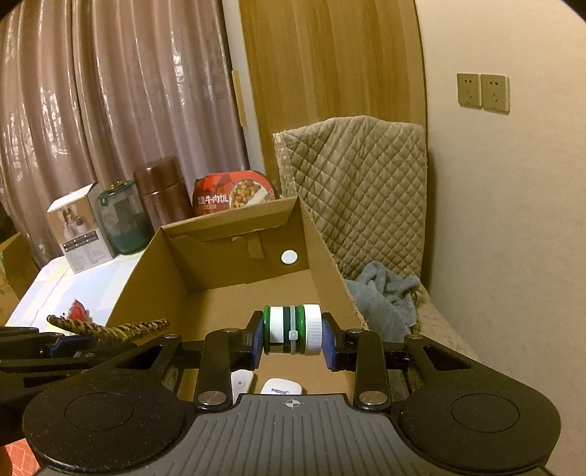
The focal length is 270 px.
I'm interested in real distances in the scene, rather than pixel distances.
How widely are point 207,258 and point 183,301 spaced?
0.079 metres

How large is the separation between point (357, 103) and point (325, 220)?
329mm

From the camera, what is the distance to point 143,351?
0.078m

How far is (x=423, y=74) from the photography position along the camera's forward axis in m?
0.615

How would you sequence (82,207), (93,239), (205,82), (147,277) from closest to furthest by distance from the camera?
(147,277), (82,207), (93,239), (205,82)

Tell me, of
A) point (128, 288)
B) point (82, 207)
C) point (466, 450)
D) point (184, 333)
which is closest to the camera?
point (466, 450)

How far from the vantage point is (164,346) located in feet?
0.266

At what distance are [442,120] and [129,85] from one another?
1.497 meters

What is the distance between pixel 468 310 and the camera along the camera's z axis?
72.0 cm

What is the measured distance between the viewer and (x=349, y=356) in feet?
0.307

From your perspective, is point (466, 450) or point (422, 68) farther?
point (422, 68)

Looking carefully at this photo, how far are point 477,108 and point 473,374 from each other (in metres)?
0.712

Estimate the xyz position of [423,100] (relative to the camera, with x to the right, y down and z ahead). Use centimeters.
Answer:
(39.5, -45.7, 65.9)

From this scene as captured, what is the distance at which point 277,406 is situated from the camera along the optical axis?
0.055 m

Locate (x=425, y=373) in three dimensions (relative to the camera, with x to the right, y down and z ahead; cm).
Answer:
(3.7, 3.3, 6.4)

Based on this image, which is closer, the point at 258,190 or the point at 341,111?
the point at 258,190

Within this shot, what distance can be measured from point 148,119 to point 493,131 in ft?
4.951

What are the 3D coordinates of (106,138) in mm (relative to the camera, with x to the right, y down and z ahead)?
(-1013, -630, 1153)

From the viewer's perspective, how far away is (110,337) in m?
0.147

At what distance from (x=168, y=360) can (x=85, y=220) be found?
0.645m

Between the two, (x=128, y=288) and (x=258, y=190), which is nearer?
(x=128, y=288)

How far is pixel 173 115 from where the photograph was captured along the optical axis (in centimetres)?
122.2

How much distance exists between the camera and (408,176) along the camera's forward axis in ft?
2.255
